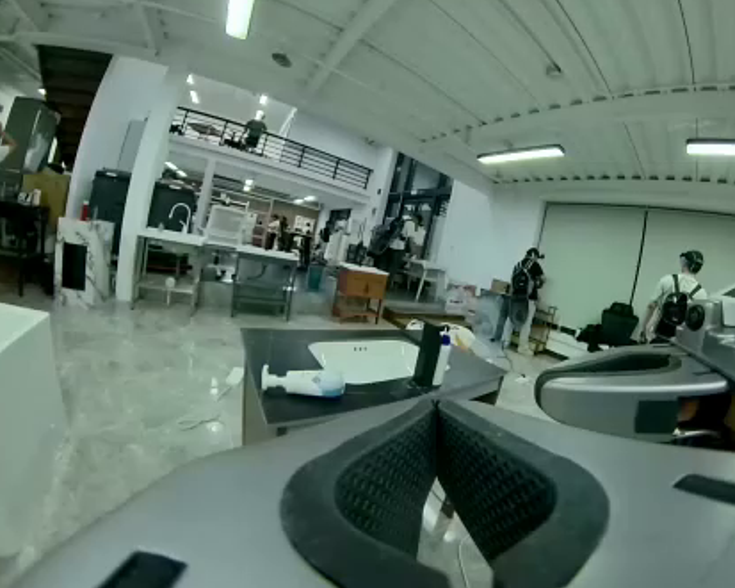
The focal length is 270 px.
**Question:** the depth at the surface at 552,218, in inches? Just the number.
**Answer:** 163.6

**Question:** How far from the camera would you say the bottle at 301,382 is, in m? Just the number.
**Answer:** 0.611

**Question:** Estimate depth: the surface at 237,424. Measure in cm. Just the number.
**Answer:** 156.3

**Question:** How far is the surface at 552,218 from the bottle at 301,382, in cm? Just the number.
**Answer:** 530.1

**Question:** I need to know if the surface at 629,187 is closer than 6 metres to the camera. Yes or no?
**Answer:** yes

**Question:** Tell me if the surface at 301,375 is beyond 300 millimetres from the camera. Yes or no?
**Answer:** yes

